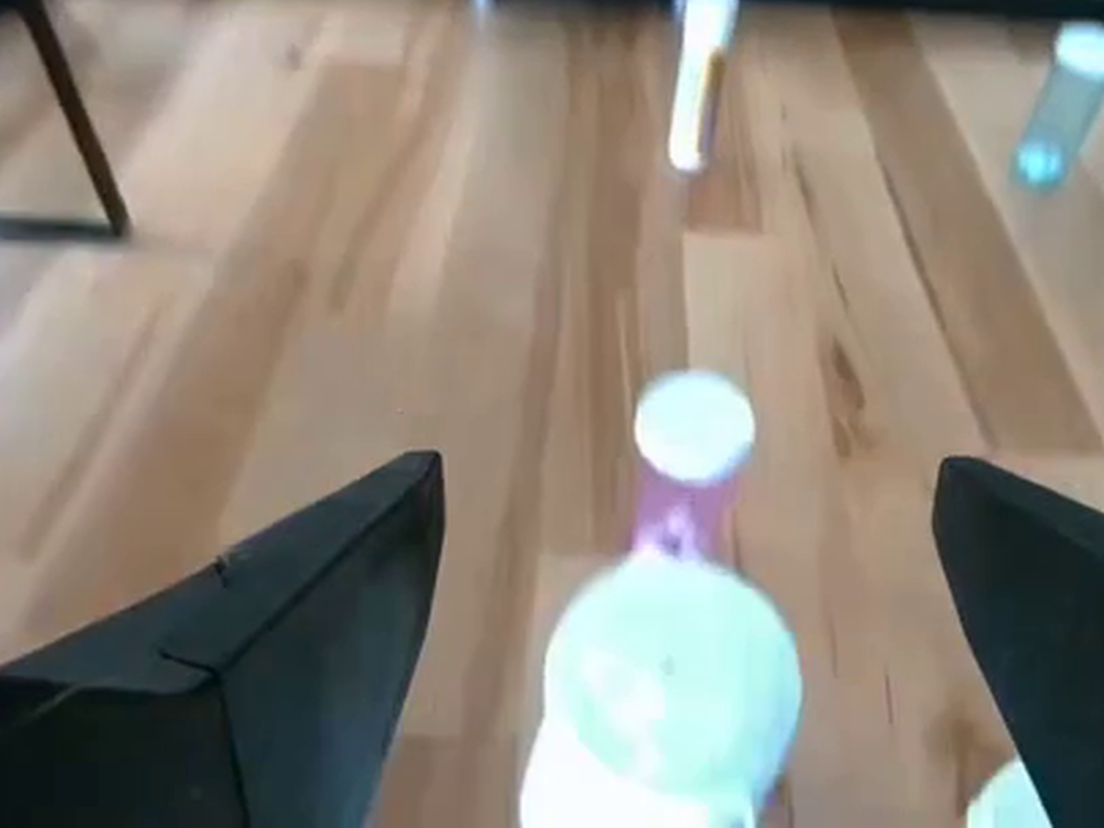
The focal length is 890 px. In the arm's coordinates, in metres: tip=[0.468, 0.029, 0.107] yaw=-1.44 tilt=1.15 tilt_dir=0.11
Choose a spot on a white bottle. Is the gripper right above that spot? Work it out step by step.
White bottle: pixel (663, 682)
Where the gripper would land: (685, 629)
Error right in the image ≈ -0.003 m
Error up in the image ≈ -0.009 m
Image right, in the arm's axes = (cos(yaw), sin(yaw)) = (cos(-1.44), sin(-1.44)) = (0.130, -0.991)
Image up, in the arm's axes = (-sin(yaw), cos(yaw)) = (0.991, 0.130)
Move = error right · image right + error up · image up = -0.003 · (0.130, -0.991) + (-0.009) · (0.991, 0.130) = (-0.009, 0.002) m
Goal = tip + move = (0.468, 0.029) + (-0.009, 0.002) = (0.459, 0.031) m
Length of the move = √((-0.009)² + 0.002²) = 0.009 m
Lined up (within 0.02 m)? 0.009 < 0.02, so yes
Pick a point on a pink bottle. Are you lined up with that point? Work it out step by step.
Pink bottle: pixel (688, 461)
Where the gripper would land: (685, 629)
Error right in the image ≈ 0.005 m
Error up in the image ≈ 0.056 m
Image right, in the arm's axes = (cos(yaw), sin(yaw)) = (cos(-1.44), sin(-1.44)) = (0.130, -0.991)
Image up, in the arm's axes = (-sin(yaw), cos(yaw)) = (0.991, 0.130)
Move = error right · image right + error up · image up = 0.005 · (0.130, -0.991) + 0.056 · (0.991, 0.130) = (0.056, 0.002) m
Goal = tip + move = (0.468, 0.029) + (0.056, 0.002) = (0.524, 0.031) m
Length of the move = √(0.056² + 0.002²) = 0.056 m
Lined up (within 0.02 m)? 0.056 ≥ 0.02, so no
